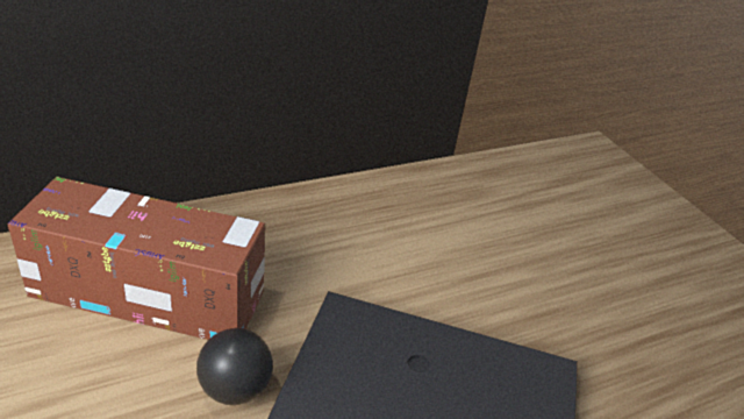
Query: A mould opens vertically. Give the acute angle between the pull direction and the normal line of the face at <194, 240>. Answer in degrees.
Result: 0°
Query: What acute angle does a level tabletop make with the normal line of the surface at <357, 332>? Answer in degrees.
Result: 90°
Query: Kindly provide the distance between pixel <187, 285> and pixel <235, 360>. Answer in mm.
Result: 60mm
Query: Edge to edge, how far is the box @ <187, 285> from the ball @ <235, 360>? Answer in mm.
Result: 11mm
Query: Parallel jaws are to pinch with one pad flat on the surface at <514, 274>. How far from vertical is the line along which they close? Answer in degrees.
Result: 0°
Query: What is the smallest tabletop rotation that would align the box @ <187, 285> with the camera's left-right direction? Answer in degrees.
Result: 11°
